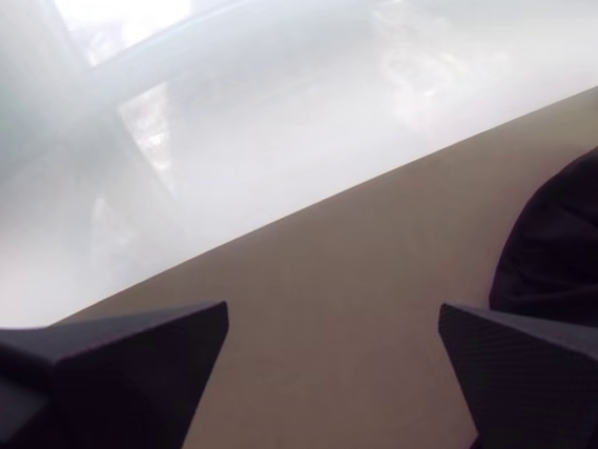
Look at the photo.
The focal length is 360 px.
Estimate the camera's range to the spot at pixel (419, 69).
0.458 metres

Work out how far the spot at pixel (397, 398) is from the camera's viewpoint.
0.259 metres

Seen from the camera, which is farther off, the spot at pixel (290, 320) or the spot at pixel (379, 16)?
the spot at pixel (379, 16)

